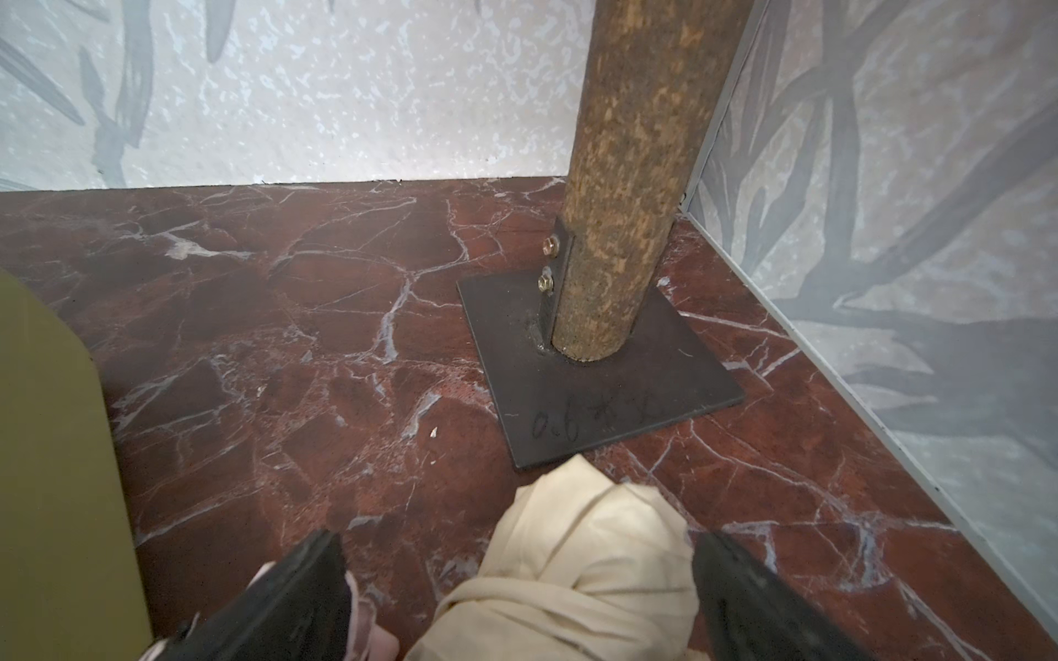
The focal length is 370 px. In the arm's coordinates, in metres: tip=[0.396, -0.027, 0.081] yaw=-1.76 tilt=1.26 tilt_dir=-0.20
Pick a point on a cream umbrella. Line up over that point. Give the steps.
Cream umbrella: pixel (578, 573)
Spot straight below the gripper: (517, 571)
Offset right in the picture ≈ 0.017 m
Offset up in the picture ≈ -0.001 m
Picture right, in the arm's axes = (cos(yaw), sin(yaw)) = (cos(-1.76), sin(-1.76)) = (-0.188, -0.982)
Picture up, in the arm's axes = (-sin(yaw), cos(yaw)) = (0.982, -0.188)
Move = offset right × picture right + offset up × picture up = 0.017 × (-0.188, -0.982) + (-0.001) × (0.982, -0.188) = (-0.004, -0.017) m
New position = tip + move = (0.396, -0.027) + (-0.004, -0.017) = (0.392, -0.044) m
Length of the move = √((-0.004)² + (-0.017)²) = 0.017 m
Lined up to begin with (within 0.02 m)? 0.017 < 0.02, so yes
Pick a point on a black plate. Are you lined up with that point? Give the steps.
Black plate: pixel (601, 389)
Spot straight below the gripper: (517, 571)
Offset right in the picture ≈ 0.050 m
Offset up in the picture ≈ 0.102 m
Picture right, in the arm's axes = (cos(yaw), sin(yaw)) = (cos(-1.76), sin(-1.76)) = (-0.188, -0.982)
Picture up, in the arm's axes = (-sin(yaw), cos(yaw)) = (0.982, -0.188)
Move = offset right × picture right + offset up × picture up = 0.050 × (-0.188, -0.982) + 0.102 × (0.982, -0.188) = (0.091, -0.068) m
New position = tip + move = (0.396, -0.027) + (0.091, -0.068) = (0.487, -0.095) m
Length of the move = √(0.091² + (-0.068)²) = 0.114 m
Lined up (within 0.02 m)? 0.114 ≥ 0.02, so no
